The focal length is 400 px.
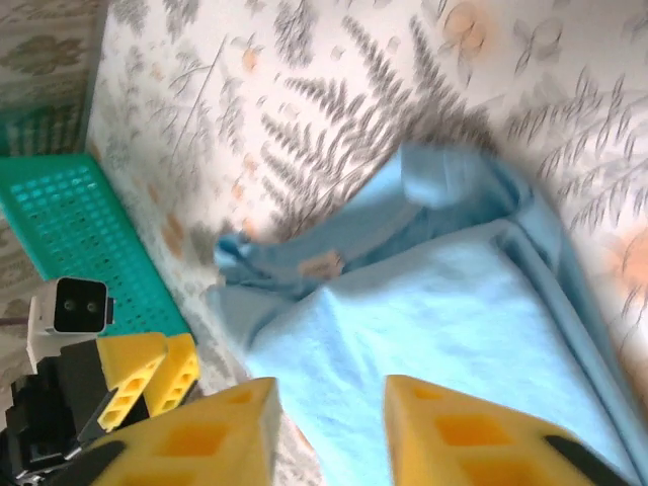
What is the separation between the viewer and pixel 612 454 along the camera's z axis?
0.125m

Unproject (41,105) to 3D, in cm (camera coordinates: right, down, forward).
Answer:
(-30.9, -14.8, 42.2)

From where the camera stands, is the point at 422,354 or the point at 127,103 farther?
the point at 127,103

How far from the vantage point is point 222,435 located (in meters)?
0.069

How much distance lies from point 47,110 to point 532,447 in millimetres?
540

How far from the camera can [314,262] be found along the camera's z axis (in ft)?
0.708

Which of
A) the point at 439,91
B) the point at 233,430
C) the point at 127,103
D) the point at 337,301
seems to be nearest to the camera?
the point at 233,430

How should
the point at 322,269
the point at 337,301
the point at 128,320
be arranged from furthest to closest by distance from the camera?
the point at 128,320 > the point at 322,269 > the point at 337,301

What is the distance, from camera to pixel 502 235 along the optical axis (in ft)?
0.374

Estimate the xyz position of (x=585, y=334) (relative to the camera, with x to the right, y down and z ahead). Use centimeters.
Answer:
(7.7, 2.7, 11.6)

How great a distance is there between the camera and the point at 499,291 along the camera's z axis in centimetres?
11.7

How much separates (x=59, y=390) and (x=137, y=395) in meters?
0.051

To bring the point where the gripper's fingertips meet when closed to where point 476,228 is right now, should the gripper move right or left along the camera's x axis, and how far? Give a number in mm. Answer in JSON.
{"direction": "right", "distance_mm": 45}

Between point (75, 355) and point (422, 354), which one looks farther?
point (75, 355)

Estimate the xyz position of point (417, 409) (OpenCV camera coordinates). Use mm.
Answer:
(17, 31, 72)

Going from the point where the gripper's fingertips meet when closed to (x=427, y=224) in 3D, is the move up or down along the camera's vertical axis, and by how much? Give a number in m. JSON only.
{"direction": "up", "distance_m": 0.042}

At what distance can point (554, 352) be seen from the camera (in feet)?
0.379

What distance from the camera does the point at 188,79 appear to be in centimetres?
23.0

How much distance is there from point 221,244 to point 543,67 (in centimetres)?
22.9

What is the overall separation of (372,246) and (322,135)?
2.08 inches

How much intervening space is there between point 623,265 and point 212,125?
0.212 meters

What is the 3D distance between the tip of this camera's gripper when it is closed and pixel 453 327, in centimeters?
5.6

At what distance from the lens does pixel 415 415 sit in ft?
0.229

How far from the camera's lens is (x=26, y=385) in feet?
0.819

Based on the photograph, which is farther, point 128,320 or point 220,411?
point 128,320

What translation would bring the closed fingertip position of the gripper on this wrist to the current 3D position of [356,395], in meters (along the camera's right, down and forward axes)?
(0.013, 0.035, 0.089)

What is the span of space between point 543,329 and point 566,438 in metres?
0.059
